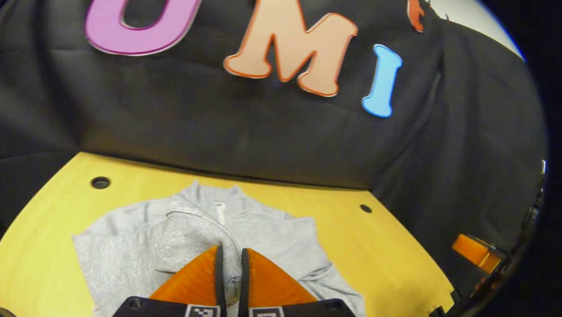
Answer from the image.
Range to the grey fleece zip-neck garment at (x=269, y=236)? 41.4cm
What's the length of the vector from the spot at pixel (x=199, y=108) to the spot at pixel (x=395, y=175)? 83.3cm
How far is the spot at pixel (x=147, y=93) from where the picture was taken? 38.6cm
